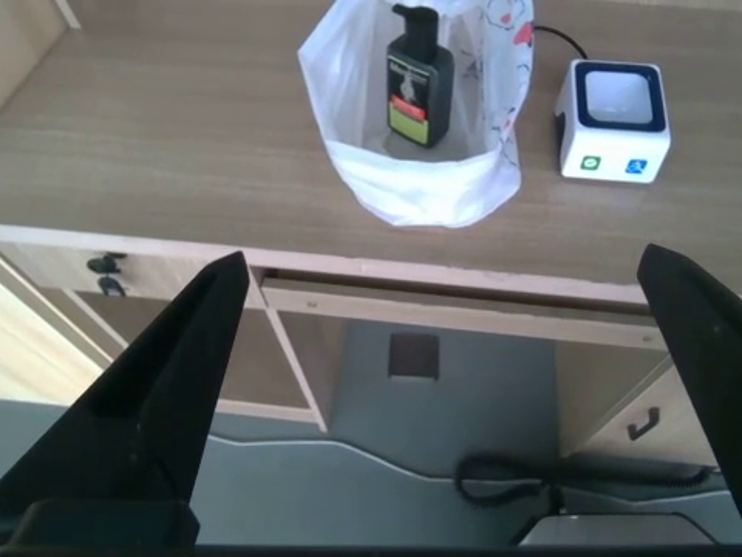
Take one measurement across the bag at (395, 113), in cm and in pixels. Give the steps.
Real size ~ 17.8 cm
Edge pixels: (314, 113), (518, 113)
Size in pixels = 518 - 314 = 204 px
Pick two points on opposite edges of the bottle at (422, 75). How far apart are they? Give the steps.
Real size ~ 6.3 cm
Edge pixels: (388, 75), (453, 75)
Size in pixels = 453 - 388 = 65 px
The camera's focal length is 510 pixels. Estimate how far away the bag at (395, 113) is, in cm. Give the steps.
Distance = focal length * real size / size in pixels = 510 * 17.8 / 204 = 44.5 cm
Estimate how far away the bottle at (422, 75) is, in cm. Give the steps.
Distance = focal length * real size / size in pixels = 510 * 6.3 / 65 = 49.4 cm
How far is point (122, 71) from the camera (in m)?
0.604
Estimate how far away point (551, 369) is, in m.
1.166
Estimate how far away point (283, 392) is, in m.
1.007
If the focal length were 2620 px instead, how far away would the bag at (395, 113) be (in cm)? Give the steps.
Distance = focal length * real size / size in pixels = 2620 * 17.8 / 204 = 228.6 cm
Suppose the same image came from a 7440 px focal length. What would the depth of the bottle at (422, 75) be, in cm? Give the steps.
Distance = focal length * real size / size in pixels = 7440 * 6.3 / 65 = 721.1 cm
